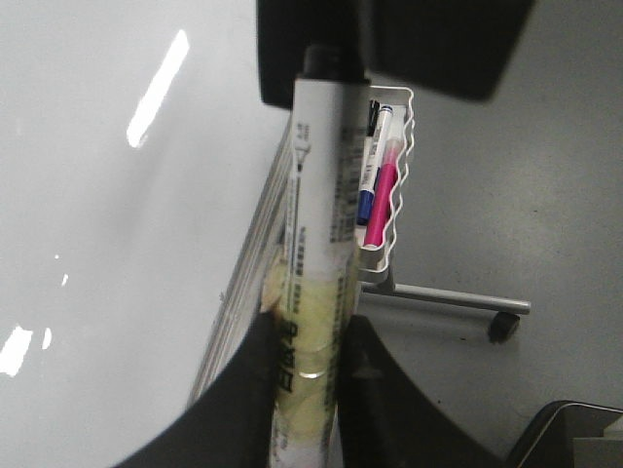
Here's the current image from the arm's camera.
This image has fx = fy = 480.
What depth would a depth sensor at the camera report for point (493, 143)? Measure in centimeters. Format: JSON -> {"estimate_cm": 131.2}
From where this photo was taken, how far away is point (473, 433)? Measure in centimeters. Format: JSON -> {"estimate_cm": 96.7}
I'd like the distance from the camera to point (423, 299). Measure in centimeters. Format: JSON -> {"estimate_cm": 109.4}
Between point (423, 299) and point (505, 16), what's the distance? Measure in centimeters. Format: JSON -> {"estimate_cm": 106.4}
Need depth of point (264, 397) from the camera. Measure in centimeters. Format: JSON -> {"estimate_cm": 8.0}
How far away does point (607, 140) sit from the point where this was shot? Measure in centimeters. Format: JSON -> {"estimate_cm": 125.8}
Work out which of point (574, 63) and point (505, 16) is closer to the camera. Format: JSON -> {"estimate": "point (505, 16)"}
